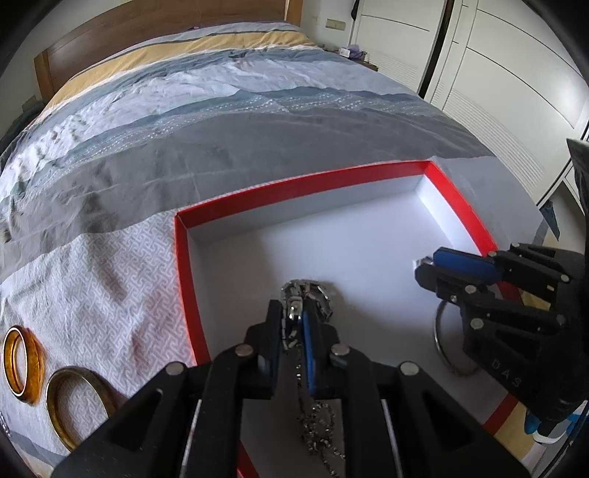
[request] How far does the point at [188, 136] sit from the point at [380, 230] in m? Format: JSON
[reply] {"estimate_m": 0.233}
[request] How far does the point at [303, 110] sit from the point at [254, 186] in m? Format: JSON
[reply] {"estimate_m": 0.180}
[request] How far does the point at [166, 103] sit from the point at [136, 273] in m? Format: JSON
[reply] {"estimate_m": 0.342}
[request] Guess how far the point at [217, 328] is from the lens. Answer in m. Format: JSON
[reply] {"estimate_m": 0.118}
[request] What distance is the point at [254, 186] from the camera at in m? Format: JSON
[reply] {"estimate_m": 0.180}
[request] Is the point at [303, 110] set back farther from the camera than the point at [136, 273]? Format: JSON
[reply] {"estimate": true}
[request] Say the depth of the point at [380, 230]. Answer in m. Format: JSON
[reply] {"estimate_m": 0.162}
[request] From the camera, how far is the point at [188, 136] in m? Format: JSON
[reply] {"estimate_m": 0.225}
